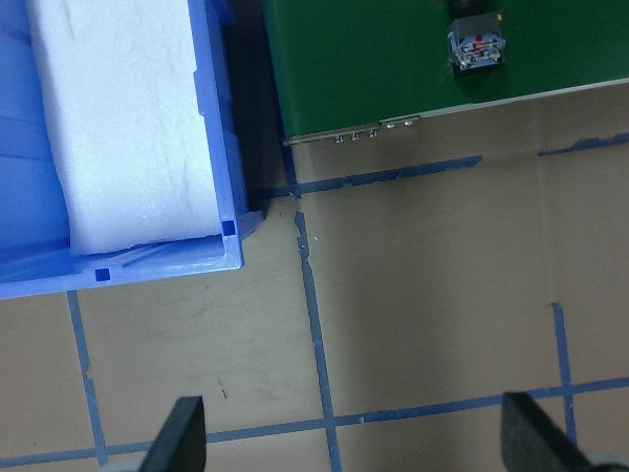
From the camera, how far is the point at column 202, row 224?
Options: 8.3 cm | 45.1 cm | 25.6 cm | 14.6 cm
45.1 cm
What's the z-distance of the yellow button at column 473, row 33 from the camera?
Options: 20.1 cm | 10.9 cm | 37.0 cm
37.0 cm
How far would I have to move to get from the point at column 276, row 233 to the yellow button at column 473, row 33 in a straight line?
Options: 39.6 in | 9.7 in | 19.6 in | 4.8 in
9.7 in
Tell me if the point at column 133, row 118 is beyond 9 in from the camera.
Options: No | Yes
Yes
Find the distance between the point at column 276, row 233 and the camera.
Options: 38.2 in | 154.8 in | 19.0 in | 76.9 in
19.0 in
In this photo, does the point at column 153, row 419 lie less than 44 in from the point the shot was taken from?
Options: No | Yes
Yes
